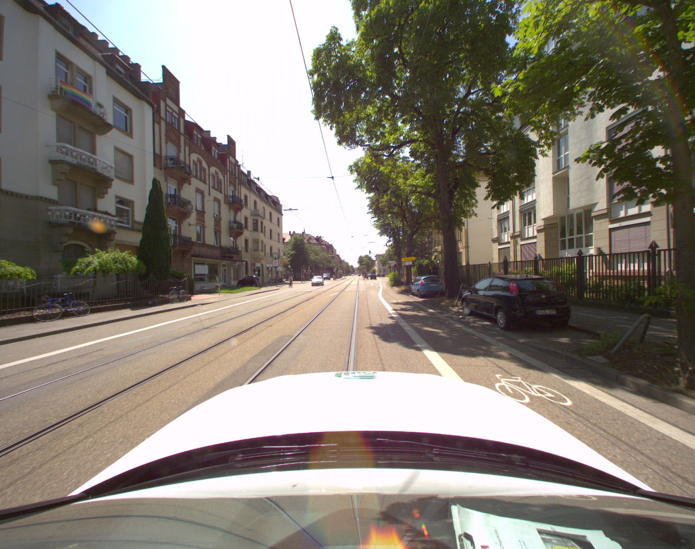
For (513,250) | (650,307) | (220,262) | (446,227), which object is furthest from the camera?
(220,262)

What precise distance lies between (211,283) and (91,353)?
27.1m

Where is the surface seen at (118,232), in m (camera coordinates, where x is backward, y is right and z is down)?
(-18.46, -16.60, -2.82)

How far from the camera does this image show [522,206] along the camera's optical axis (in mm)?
23213

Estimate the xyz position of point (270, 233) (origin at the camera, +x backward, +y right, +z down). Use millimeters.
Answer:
(-51042, -16079, -7653)

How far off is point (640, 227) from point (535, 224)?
8.46 m

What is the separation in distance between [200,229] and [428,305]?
88.1ft

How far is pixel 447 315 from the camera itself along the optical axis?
977 cm

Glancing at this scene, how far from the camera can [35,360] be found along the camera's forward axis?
4903 mm

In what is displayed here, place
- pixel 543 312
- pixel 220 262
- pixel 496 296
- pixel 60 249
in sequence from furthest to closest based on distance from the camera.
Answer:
1. pixel 220 262
2. pixel 60 249
3. pixel 496 296
4. pixel 543 312

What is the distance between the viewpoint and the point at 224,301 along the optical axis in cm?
1657

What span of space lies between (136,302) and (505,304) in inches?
634

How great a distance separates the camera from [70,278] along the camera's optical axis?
1335 centimetres

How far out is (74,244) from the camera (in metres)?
16.2

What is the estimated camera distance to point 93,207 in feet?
50.8

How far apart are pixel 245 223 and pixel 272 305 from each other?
1241 inches

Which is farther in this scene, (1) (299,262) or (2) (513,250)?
(1) (299,262)

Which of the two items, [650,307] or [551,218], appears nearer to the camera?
[650,307]

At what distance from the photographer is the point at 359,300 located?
592 inches

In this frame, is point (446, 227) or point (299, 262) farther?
point (299, 262)

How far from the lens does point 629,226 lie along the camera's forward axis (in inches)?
557

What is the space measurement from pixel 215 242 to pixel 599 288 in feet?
114

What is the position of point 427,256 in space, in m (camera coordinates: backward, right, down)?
(-39.36, 11.36, -2.52)
